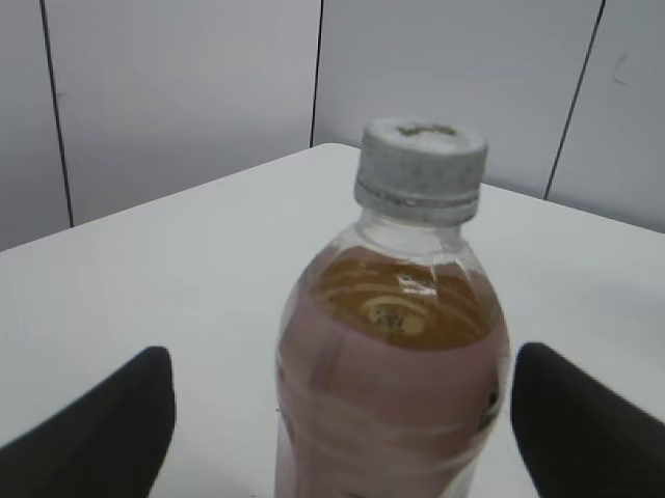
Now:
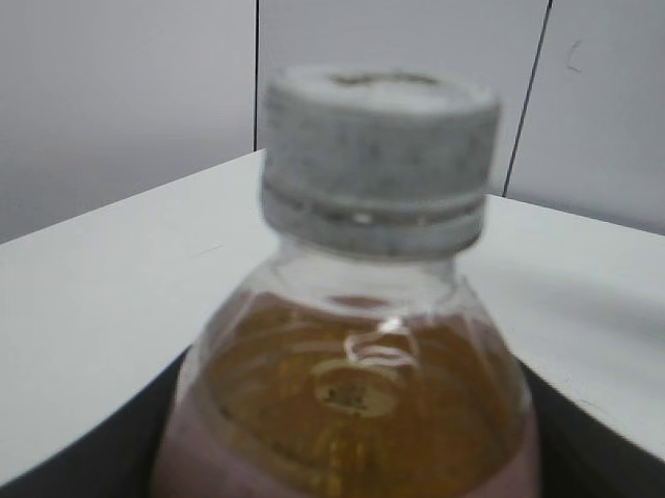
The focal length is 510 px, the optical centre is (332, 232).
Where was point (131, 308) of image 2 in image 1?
[210, 276]
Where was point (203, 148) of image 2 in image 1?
[266, 143]
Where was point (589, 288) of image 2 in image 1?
[616, 286]
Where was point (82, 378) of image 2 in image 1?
[174, 327]
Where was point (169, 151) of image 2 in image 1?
[238, 145]
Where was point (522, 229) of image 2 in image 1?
[559, 230]
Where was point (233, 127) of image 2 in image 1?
[294, 123]
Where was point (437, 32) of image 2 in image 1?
[490, 42]
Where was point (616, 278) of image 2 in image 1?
[644, 279]
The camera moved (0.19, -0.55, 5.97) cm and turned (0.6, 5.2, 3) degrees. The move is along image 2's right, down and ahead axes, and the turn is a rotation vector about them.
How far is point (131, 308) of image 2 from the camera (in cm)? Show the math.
Match in image 1: (210, 276)
Lens distortion: small
Corrected for the turn = (210, 276) rotated by (-0.6, -5.2, -3) degrees = (162, 290)
Parallax in x = 162 - 131 = 31 px
Pixels from centre = 162 - 332 = -170 px
Depth = (focal length × move right - pixels from centre × move ahead) / parallax = (510 × 0.19 - (-170) × 5.97) / 31 = (96.9 - (-1014.9)) / 31 = 1111.8 / 31 = 35.9 cm
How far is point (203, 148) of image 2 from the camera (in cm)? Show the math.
Match in image 1: (266, 143)
Lens distortion: small
Corrected for the turn = (266, 143) rotated by (-0.6, -5.2, -3) degrees = (214, 152)
Parallax in x = 214 - 203 = 11 px
Pixels from centre = 214 - 332 = -118 px
Depth = (focal length × move right - pixels from centre × move ahead) / parallax = (510 × 0.19 - (-118) × 5.97) / 11 = (96.9 - (-704.46)) / 11 = 801.36 / 11 = 72.9 cm
